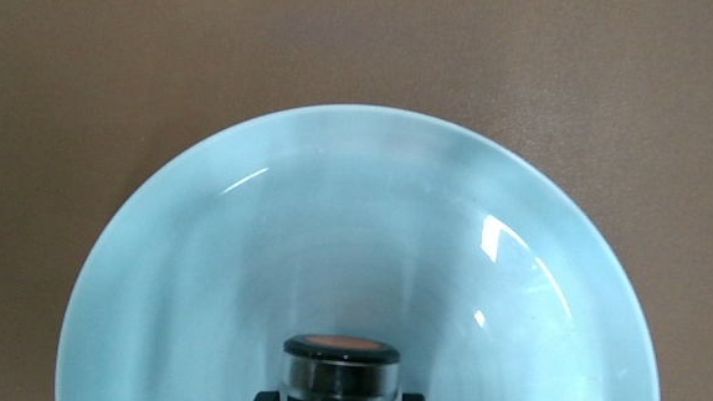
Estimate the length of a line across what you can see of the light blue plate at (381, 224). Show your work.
Real size ≈ 17.2 cm
Edge pixels: (78, 278), (646, 329)
Apparent size = √((646 − 78)² + (329 − 278)²) = 570 px
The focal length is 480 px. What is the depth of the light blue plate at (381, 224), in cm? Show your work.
Distance = focal length × real size ÷ apparent size = 480 × 17.2 ÷ 570 = 14.5 cm
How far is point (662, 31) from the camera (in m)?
0.14
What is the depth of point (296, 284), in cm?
15.7
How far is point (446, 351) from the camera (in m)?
0.15
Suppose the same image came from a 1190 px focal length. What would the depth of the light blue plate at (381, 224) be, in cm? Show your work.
Distance = focal length × real size ÷ apparent size = 1190 × 17.2 ÷ 570 = 35.9 cm
